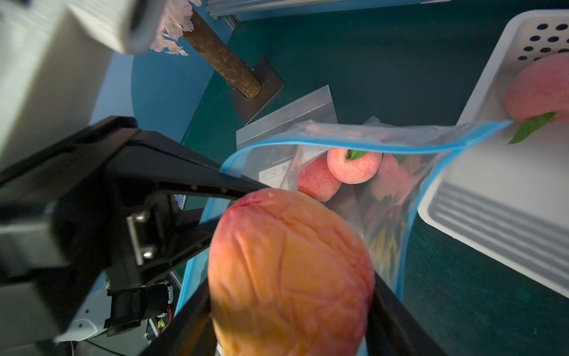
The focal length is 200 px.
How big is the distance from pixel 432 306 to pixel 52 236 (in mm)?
362

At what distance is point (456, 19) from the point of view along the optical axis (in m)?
0.342

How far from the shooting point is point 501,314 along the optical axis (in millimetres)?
229

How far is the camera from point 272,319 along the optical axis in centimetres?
6.4

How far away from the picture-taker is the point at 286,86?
0.504 m

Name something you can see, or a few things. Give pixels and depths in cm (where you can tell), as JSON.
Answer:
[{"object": "peach", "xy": [289, 261], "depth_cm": 6.9}, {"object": "zip-top bag", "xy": [394, 215]}]

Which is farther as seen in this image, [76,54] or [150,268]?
[150,268]

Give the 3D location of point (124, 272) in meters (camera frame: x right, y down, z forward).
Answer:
(-0.077, 0.047, 0.095)

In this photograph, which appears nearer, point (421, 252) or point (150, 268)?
point (150, 268)

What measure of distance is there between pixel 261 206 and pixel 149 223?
0.060 metres

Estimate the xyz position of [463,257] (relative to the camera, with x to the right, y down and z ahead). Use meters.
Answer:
(0.232, 0.109, 0.258)

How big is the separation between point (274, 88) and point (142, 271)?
49.2 cm

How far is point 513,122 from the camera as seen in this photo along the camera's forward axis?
264 mm

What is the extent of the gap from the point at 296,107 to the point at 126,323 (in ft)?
1.805

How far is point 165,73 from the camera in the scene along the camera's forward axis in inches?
25.17

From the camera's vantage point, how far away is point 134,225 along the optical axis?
0.091 m

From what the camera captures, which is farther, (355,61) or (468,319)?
(355,61)

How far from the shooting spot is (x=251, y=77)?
1.690 feet
